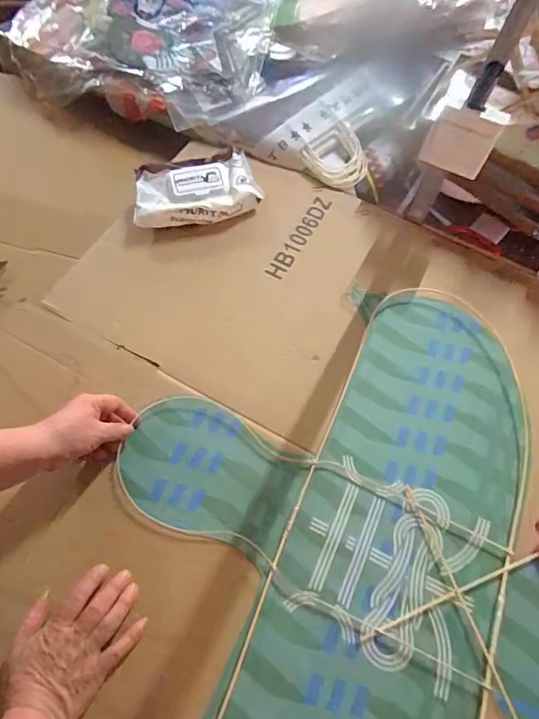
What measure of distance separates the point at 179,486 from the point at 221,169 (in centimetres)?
52.2

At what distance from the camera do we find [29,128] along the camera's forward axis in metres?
1.01

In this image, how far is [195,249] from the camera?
30.77 inches

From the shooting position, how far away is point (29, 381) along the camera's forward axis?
644 millimetres

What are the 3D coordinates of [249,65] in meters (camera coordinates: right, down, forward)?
(-0.045, -0.622, 0.982)

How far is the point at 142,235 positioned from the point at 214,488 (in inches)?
18.11

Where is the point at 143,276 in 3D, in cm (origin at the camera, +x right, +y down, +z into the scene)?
(-20.9, -13.7, 75.7)

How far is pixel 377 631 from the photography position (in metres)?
0.52

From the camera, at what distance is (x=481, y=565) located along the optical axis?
0.55 meters

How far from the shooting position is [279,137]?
2.800ft

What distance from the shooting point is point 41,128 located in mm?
1019

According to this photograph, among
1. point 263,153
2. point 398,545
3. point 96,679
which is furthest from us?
point 263,153

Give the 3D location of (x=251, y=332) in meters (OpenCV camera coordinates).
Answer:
(-0.028, -0.041, 0.688)

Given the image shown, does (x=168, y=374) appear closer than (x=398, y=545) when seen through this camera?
No

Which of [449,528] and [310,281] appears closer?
[449,528]

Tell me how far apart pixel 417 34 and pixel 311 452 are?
77.4 centimetres

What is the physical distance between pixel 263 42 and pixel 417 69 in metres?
0.36

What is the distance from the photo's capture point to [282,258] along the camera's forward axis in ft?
2.46

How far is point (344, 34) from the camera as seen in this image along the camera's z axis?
3.008ft

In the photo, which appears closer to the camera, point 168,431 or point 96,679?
point 96,679

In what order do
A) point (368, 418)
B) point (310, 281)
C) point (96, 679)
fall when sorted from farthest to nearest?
point (310, 281) → point (368, 418) → point (96, 679)

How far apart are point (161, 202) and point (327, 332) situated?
350mm

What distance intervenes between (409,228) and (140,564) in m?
0.66
